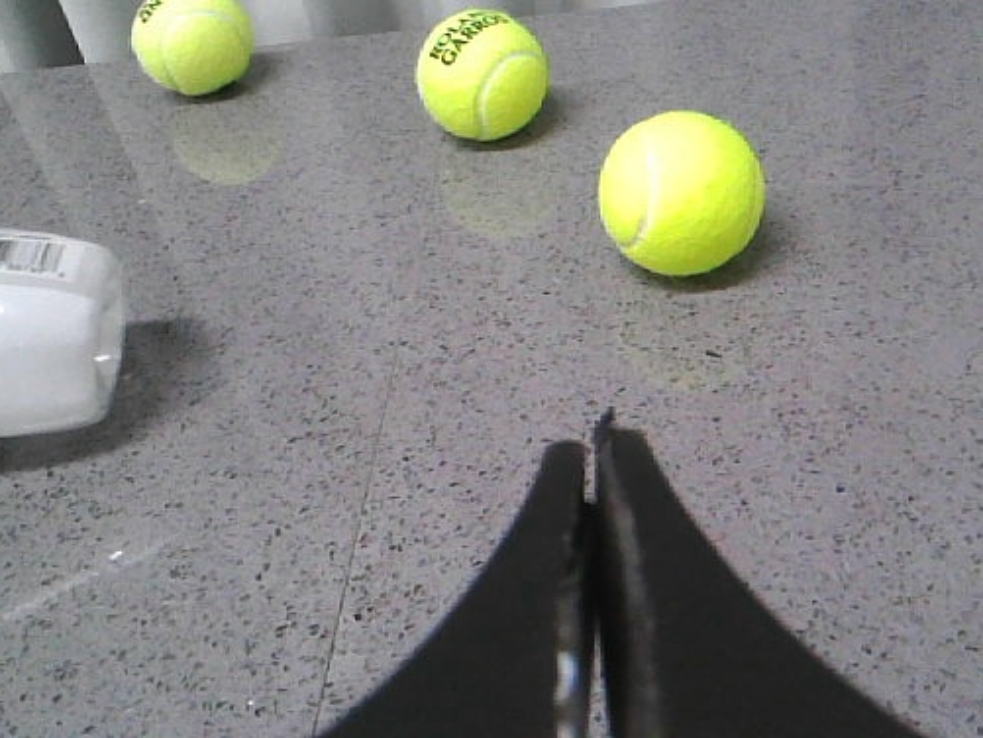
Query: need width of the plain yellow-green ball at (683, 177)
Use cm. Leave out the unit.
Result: 6.5
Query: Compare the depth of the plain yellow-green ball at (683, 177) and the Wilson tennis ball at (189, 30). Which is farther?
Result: Wilson tennis ball
